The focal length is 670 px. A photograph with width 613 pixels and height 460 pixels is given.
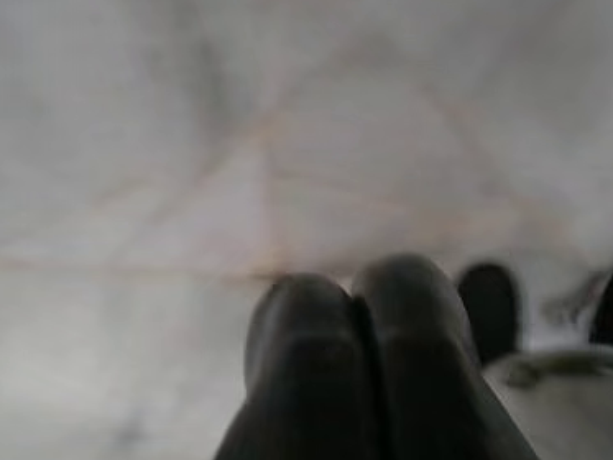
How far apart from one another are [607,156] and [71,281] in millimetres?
508

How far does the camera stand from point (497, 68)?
0.605 metres

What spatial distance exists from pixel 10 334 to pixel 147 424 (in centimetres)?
15.9

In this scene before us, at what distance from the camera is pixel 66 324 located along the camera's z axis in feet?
2.117

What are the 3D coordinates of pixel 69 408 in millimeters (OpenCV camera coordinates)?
(-234, 177, 655)

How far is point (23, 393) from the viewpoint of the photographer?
2.153ft

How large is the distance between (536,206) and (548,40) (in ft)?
0.477

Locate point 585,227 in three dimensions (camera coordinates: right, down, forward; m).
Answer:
(0.255, -0.002, 0.618)

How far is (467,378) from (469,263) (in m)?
0.580

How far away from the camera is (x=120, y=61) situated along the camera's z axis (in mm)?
621

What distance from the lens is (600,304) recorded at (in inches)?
24.64

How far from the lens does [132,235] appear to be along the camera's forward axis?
63.4cm

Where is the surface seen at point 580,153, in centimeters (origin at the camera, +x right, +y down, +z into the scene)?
(24.6, -6.8, 61.0)

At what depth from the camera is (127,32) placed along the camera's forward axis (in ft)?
2.029

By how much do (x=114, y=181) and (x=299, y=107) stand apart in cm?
18.5

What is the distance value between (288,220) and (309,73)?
0.134 meters

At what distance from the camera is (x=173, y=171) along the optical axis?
0.627 metres

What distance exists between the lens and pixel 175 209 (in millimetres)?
630
